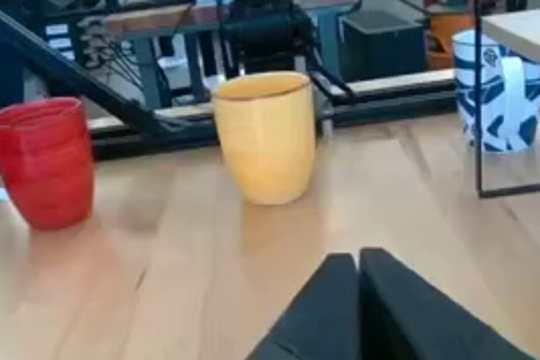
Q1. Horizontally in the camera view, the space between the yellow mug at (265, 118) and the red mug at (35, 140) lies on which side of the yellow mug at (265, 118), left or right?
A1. left

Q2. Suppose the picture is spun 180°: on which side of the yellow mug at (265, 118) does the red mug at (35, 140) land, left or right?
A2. right

